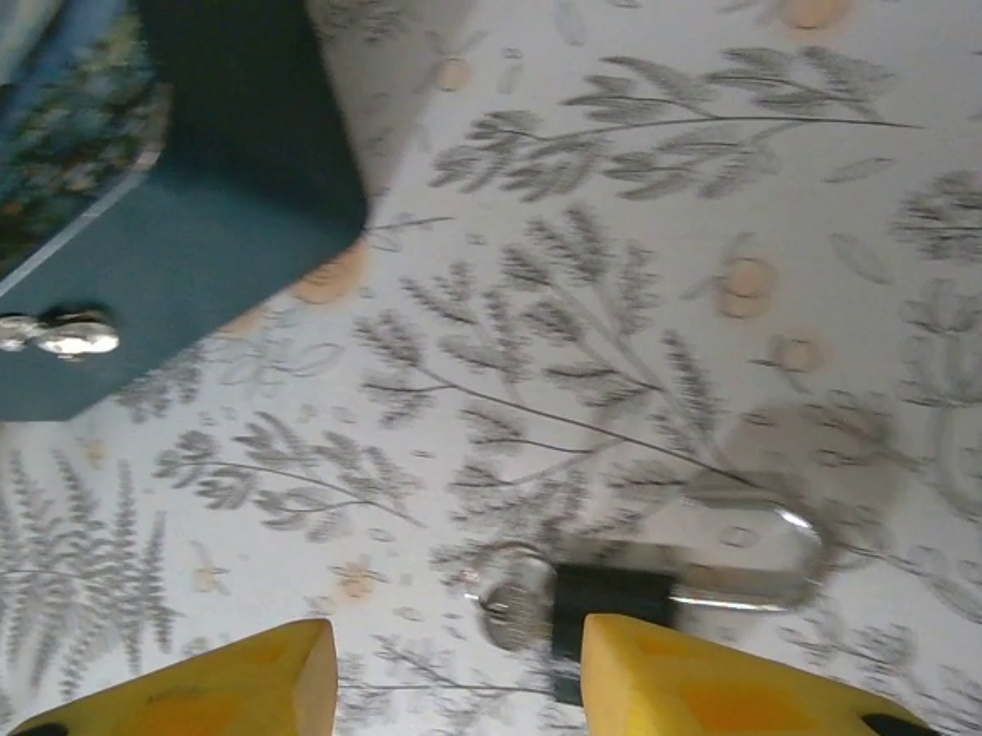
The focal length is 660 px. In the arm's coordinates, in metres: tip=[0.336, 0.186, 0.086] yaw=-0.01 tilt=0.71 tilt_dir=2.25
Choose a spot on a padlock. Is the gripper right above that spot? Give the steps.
Padlock: pixel (522, 611)
Where the gripper would land: (589, 576)
Offset right in the image: about -0.021 m
Offset up in the image: about -0.012 m
Image right, in the arm's axes = (cos(yaw), sin(yaw)) = (cos(-0.01), sin(-0.01)) = (1.000, -0.010)
Image up, in the arm's axes = (-sin(yaw), cos(yaw)) = (0.010, 1.000)
Move = offset right * image right + offset up * image up = -0.021 * (1.000, -0.010) + (-0.012) * (0.010, 1.000) = (-0.021, -0.012) m
New position = tip + move = (0.336, 0.186) + (-0.021, -0.012) = (0.315, 0.174) m
Distance to move = sqrt((-0.021)^2 + (-0.012)^2) = 0.024 m
Lined up (within 0.02 m)? 0.024 >= 0.02, so no
